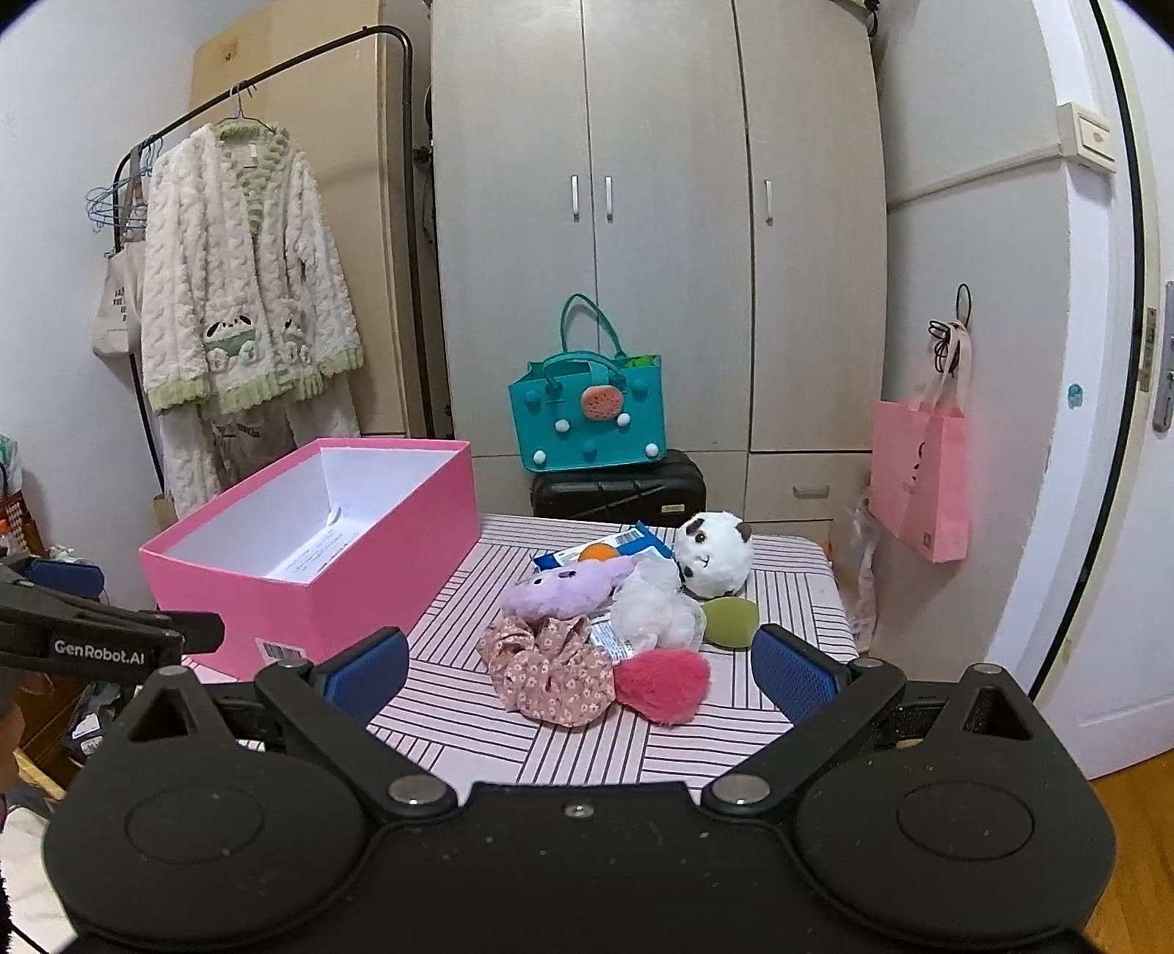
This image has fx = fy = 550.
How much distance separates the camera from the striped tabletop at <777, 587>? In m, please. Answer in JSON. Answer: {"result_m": 0.476}
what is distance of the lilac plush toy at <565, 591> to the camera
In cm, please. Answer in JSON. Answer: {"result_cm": 38.5}
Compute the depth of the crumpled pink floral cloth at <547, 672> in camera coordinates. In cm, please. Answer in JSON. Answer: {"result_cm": 33.9}
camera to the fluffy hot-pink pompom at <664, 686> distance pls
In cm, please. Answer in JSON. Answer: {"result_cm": 33.0}
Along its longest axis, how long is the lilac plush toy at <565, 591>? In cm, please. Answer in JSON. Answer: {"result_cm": 9.4}
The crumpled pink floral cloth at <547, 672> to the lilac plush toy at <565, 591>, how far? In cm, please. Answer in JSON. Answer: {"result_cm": 6.6}
